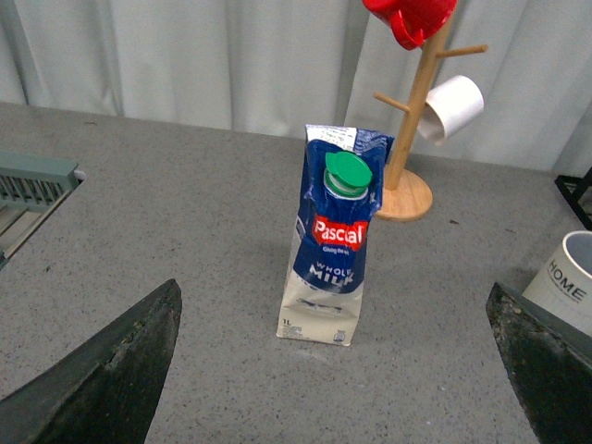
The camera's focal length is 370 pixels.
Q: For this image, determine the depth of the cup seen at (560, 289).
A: 35.9 centimetres.
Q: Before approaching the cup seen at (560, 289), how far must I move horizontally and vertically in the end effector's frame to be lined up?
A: 24.9 centimetres right; 16.4 centimetres down.
